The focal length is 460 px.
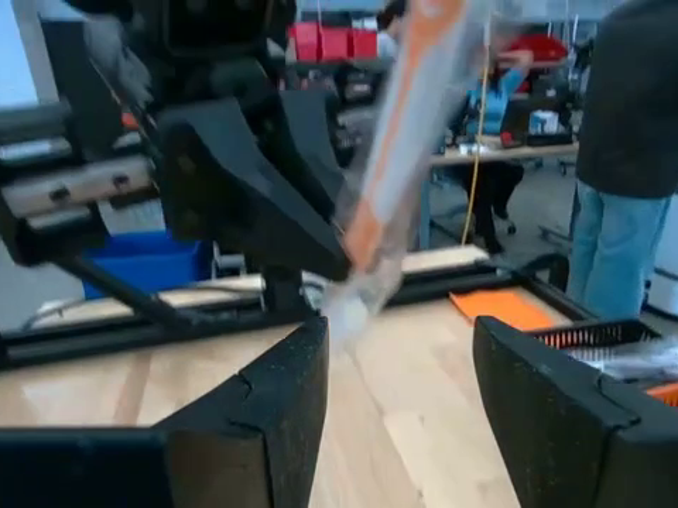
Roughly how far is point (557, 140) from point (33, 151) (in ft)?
9.038

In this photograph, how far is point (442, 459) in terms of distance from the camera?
0.396 meters

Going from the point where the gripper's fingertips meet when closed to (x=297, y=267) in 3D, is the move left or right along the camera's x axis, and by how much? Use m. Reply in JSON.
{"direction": "left", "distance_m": 0.029}

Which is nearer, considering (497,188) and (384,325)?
(384,325)

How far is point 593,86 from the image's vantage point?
1.587 metres

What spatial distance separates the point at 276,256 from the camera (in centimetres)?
16.5

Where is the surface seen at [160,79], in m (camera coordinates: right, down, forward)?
(-0.071, -0.069, 0.183)

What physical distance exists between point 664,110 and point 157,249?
85.55 inches

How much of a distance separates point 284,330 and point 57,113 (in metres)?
0.483

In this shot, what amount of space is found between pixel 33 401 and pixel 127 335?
120 mm

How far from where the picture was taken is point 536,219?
3511mm

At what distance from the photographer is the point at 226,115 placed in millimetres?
169

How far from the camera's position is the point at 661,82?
4.513 feet

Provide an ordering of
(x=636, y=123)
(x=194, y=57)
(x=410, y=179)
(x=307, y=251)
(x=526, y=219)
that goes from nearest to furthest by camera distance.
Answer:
(x=410, y=179) → (x=307, y=251) → (x=194, y=57) → (x=636, y=123) → (x=526, y=219)

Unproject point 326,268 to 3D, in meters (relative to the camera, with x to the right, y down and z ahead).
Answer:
(-0.004, 0.005, 0.153)

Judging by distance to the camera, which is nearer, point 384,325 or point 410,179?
point 410,179

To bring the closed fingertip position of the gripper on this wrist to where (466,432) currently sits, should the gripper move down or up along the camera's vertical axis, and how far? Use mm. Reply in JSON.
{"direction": "down", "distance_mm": 149}

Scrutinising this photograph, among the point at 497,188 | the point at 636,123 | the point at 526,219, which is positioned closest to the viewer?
the point at 636,123

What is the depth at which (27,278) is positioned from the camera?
285.3 centimetres

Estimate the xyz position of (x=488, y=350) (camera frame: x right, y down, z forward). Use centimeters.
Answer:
(3.1, 2.0, 9.4)

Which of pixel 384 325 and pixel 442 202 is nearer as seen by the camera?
pixel 384 325

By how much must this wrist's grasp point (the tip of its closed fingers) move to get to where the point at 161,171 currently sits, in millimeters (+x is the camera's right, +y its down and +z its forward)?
(-79, -49, 61)

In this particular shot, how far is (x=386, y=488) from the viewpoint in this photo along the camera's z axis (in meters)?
0.371

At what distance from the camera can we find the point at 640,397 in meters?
0.064

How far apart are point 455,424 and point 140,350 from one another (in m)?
0.397

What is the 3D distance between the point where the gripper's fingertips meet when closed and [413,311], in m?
0.548
